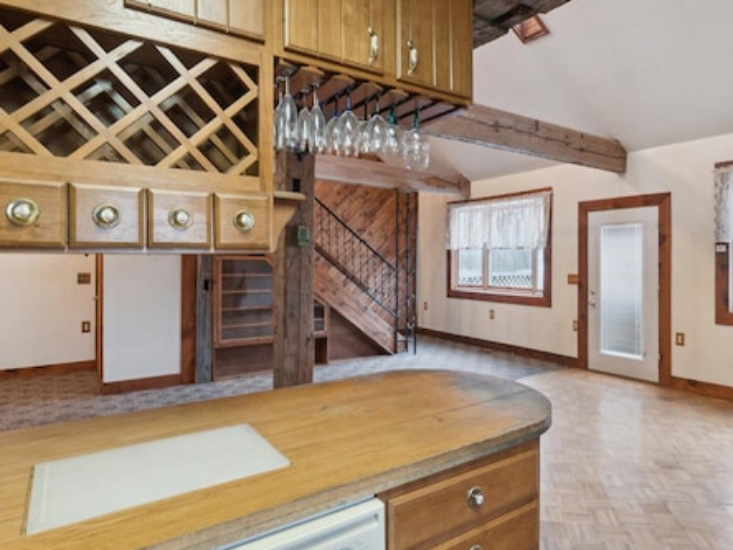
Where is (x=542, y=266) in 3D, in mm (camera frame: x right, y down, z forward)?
(2282, -110, 6061)

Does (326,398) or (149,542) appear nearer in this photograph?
(149,542)

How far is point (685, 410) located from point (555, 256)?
7.65 feet

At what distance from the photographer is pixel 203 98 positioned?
132cm

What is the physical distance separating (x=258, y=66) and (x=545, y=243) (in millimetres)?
5108

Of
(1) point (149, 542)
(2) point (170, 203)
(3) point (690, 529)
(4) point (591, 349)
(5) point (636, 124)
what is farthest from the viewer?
(4) point (591, 349)

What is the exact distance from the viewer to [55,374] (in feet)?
19.1

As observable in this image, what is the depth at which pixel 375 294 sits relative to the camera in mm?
7792

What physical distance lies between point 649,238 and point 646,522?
3.25 metres

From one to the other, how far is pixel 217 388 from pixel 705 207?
5.08 metres

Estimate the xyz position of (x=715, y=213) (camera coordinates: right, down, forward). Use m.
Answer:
(3.23, -0.57, 4.14)

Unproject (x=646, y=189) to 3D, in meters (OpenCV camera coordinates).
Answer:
(2.93, -0.90, 4.75)

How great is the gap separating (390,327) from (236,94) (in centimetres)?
526

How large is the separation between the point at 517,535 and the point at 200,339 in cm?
453

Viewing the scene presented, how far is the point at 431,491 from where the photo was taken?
46.8 inches

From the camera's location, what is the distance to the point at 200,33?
1.32 metres

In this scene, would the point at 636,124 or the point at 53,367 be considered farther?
the point at 53,367

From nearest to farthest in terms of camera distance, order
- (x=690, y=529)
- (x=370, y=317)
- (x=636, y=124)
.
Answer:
(x=690, y=529) < (x=636, y=124) < (x=370, y=317)

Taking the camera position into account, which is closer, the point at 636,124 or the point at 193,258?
the point at 636,124

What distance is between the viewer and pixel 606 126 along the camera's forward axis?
4715 millimetres

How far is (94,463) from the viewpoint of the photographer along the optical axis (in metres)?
1.22

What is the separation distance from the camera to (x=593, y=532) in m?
2.33

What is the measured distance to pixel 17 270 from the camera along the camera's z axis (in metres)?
5.60
